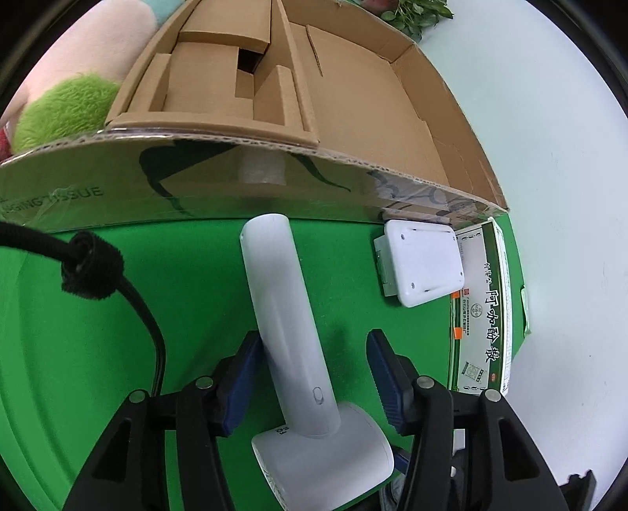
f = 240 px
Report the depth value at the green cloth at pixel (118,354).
Approximately 10 cm
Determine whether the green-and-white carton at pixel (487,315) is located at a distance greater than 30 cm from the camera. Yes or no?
No
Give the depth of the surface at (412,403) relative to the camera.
Approximately 7 cm
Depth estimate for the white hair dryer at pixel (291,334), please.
Approximately 11 cm
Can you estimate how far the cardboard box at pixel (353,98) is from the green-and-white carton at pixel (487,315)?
Approximately 29 cm
